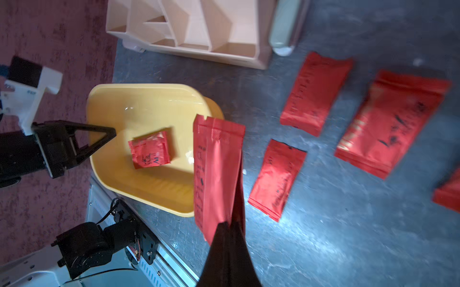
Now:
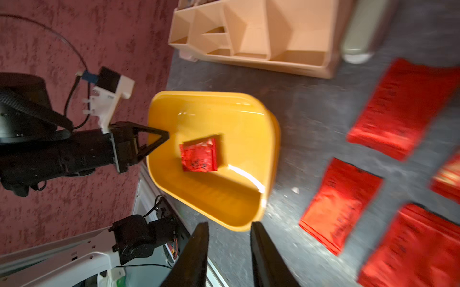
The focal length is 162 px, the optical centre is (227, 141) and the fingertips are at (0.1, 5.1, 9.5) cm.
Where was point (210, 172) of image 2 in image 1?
[164, 166]
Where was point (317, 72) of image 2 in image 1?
[252, 63]
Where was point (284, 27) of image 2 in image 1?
[224, 19]
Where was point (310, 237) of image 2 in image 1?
[257, 210]
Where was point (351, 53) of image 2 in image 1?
[277, 47]
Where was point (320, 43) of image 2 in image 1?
[255, 37]
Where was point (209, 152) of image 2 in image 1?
[160, 146]
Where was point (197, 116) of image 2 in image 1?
[145, 110]
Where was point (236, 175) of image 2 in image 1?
[189, 165]
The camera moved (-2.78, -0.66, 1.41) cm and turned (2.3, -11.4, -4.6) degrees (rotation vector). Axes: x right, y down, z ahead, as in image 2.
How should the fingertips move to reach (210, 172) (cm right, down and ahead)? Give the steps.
Same point in image 1: (164, 166)
Lens distortion: small, but non-square pixels can throw off triangulation
Estimated depth ~ 31.4 cm
Right of the camera ~ -3.2 cm
Down from the camera ~ 5.7 cm
Offset = (right, down, depth) - fingertips = (-3.2, 5.7, 31.4) - (0.1, 5.1, 9.5) = (-3.3, 0.6, 21.9) cm
Would the fingertips close on that exact spot? no
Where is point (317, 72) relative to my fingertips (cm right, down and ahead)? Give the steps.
Same point in image 1: (252, 63)
Lens distortion: small
Without the rotation = (252, 63) rotated by (-2.3, 11.4, 4.6) degrees = (292, 70)
Parallax in x = 292 - 317 = -25 px
Pixels from centre = 292 - 227 = 65 px
Depth = (focal length * move right - pixels from centre * move ahead) / parallax = (162 * (-2.78) - 65 * 1.41) / (-25) = (-450.36 - 91.65) / (-25) = -542.01 / (-25) = 21.7 cm
Right of the camera ~ 12.1 cm
Down from the camera ~ -8.7 cm
Offset = (right, down, depth) - fingertips = (12.1, -8.7, 21.7) - (0.1, 5.1, 9.5) = (12.0, -13.8, 12.2) cm
Would the fingertips close on that exact spot? no
